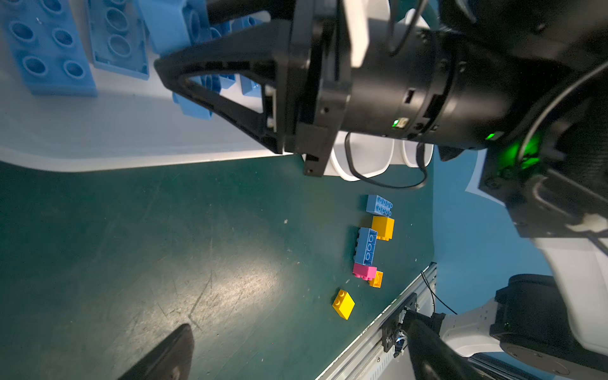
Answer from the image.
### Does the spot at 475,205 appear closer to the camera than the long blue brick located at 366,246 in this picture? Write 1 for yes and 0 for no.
0

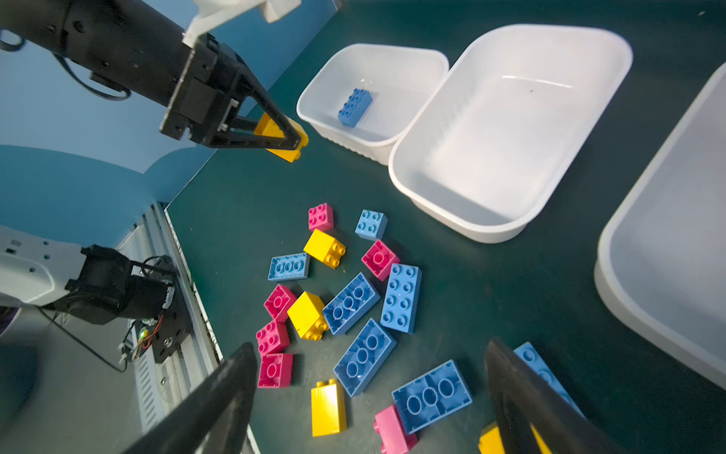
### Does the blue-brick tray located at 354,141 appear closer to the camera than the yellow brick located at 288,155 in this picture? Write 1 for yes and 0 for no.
0

